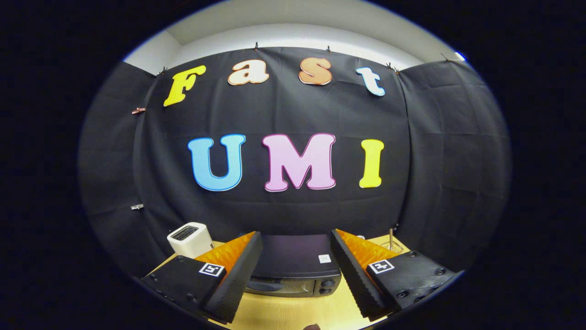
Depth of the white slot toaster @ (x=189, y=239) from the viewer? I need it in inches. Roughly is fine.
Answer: Relative to the camera, the white slot toaster @ (x=189, y=239) sits at a depth of 17 in.
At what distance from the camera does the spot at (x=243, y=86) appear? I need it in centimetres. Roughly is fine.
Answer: The distance from the camera to the spot at (x=243, y=86) is 67 cm.
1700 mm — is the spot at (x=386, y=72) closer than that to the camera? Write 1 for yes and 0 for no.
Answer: 1
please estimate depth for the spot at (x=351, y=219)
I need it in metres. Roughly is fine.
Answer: From where the picture was taken, the spot at (x=351, y=219) is about 0.82 m away.
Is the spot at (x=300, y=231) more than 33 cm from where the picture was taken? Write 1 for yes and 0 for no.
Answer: 1
